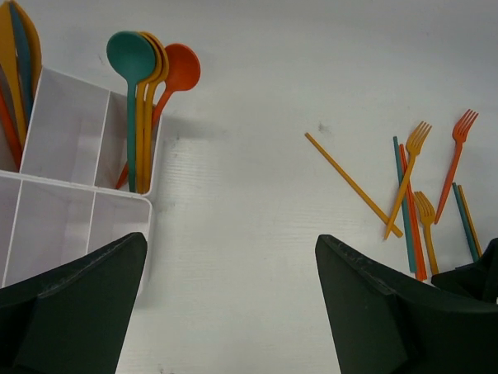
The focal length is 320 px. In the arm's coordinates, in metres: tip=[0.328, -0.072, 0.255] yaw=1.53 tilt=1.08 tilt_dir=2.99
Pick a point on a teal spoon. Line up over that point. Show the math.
Teal spoon: pixel (131, 58)
Spot straight below the gripper: (195, 253)
Gap right in the picture ≈ -0.070 m
Gap up in the picture ≈ 0.165 m
Picture right, in the arm's axes = (cos(yaw), sin(yaw)) = (cos(1.53), sin(1.53)) = (0.041, 0.999)
Picture up, in the arm's axes = (-sin(yaw), cos(yaw)) = (-0.999, 0.041)
Move = gap right × picture right + gap up × picture up = -0.070 × (0.041, 0.999) + 0.165 × (-0.999, 0.041) = (-0.168, -0.063) m
Target = tip + move = (0.328, -0.072) + (-0.168, -0.063) = (0.160, -0.135) m
Length of the move = √((-0.168)² + (-0.063)²) = 0.179 m
Lined up already (within 0.02 m)? 0.179 ≥ 0.02, so no
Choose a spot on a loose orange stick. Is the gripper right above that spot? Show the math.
Loose orange stick: pixel (353, 186)
Spot straight below the gripper: (195, 253)
Gap right in the picture ≈ 0.202 m
Gap up in the picture ≈ 0.091 m
Picture right, in the arm's axes = (cos(yaw), sin(yaw)) = (cos(1.53), sin(1.53)) = (0.041, 0.999)
Picture up, in the arm's axes = (-sin(yaw), cos(yaw)) = (-0.999, 0.041)
Move = gap right × picture right + gap up × picture up = 0.202 × (0.041, 0.999) + 0.091 × (-0.999, 0.041) = (-0.083, 0.206) m
Target = tip + move = (0.328, -0.072) + (-0.083, 0.206) = (0.245, 0.134) m
Length of the move = √((-0.083)² + 0.206²) = 0.222 m
Lined up (within 0.02 m)? 0.222 ≥ 0.02, so no
